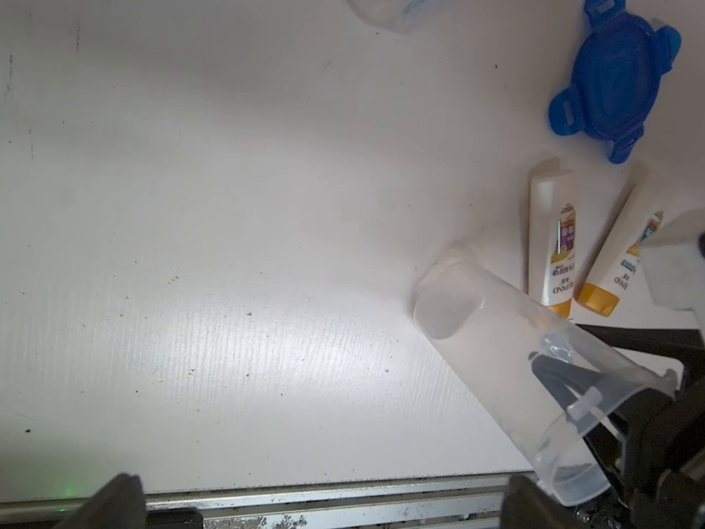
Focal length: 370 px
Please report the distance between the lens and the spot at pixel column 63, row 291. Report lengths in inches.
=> 8.0
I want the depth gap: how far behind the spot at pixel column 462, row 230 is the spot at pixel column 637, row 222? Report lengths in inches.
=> 1.9
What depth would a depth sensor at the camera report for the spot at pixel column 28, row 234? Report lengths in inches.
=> 7.6
